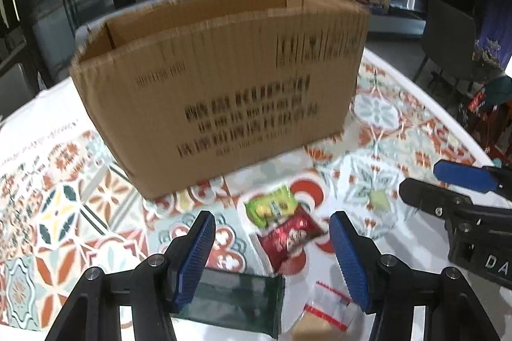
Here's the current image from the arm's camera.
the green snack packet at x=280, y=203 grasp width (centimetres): 2.5
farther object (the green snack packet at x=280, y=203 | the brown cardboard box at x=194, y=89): green snack packet
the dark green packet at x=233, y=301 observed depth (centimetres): 14.9
